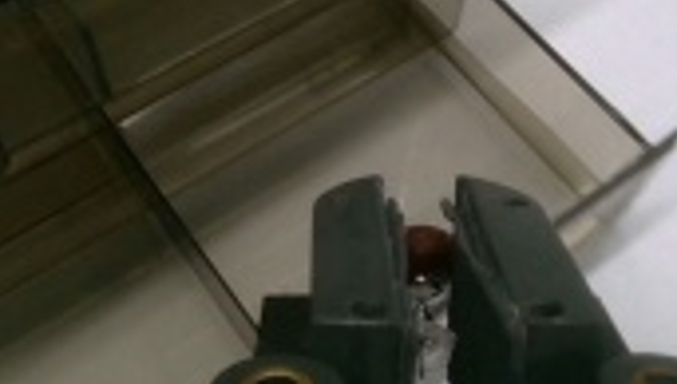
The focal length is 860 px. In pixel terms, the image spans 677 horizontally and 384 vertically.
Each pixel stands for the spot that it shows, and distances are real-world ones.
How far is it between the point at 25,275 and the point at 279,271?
49 mm

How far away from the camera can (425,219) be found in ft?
0.577

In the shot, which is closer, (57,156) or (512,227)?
(512,227)

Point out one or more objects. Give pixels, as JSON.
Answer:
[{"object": "small red-brown component", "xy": [429, 251]}]

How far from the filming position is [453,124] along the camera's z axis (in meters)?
0.187

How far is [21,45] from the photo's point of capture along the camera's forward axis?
4.74 inches

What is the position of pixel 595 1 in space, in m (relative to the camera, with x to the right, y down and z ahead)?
(0.062, -0.046, 0.208)

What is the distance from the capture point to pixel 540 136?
0.591ft

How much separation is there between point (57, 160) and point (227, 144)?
0.118ft

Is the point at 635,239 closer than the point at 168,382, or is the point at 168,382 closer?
the point at 168,382

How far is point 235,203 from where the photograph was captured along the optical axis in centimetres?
17.6

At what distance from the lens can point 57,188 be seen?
6.56 inches

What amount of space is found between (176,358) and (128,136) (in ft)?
0.154

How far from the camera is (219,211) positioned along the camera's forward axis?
6.91 inches

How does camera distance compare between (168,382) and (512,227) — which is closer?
(512,227)

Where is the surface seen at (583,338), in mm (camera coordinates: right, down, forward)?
(22, 13, 77)

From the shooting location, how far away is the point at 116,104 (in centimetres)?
16.8

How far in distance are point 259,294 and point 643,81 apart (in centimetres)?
10.1
